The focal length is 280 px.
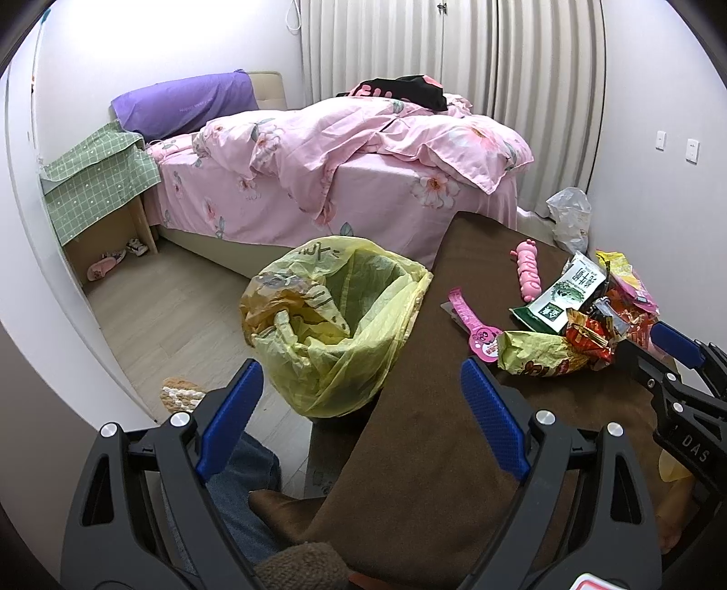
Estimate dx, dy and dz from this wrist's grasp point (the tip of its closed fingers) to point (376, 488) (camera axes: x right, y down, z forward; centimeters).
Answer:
(1.2, 11.1, 3.8)

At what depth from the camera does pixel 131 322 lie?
95.8 centimetres

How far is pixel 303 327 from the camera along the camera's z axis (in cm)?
32.1

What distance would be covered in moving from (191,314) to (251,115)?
31.72 inches

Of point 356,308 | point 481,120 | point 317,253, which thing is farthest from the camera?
point 481,120

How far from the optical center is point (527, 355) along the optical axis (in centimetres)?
22.0

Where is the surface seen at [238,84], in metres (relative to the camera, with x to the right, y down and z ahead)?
(-0.961, -1.626, 1.603)

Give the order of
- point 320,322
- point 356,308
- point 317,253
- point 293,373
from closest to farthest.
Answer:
point 293,373 < point 320,322 < point 317,253 < point 356,308

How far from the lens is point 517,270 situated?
39.7 cm

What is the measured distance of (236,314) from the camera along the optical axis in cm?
102.3

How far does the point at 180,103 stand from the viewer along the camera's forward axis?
1.265 metres

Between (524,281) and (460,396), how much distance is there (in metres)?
0.218

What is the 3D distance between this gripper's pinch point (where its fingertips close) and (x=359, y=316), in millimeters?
329

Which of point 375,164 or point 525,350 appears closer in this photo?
point 525,350

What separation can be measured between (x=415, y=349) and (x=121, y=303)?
4.941ft

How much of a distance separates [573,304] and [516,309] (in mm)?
79

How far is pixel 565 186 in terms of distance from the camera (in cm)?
167.5

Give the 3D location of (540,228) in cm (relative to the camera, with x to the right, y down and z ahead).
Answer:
(136.9, -47.6, 177.3)

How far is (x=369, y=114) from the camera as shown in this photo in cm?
63.5

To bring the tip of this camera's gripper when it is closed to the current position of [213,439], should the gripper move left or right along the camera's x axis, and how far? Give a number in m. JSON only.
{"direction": "left", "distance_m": 0.044}

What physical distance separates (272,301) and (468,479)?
0.268m

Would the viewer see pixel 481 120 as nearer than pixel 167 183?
Yes

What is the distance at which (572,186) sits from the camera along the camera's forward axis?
164.2cm

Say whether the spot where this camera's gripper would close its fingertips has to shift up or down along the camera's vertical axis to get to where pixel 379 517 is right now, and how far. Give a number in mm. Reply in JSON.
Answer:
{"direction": "down", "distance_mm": 128}

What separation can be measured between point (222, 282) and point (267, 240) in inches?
16.79

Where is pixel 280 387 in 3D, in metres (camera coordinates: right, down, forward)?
(-0.097, 0.117, 0.315)

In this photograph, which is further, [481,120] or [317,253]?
[481,120]
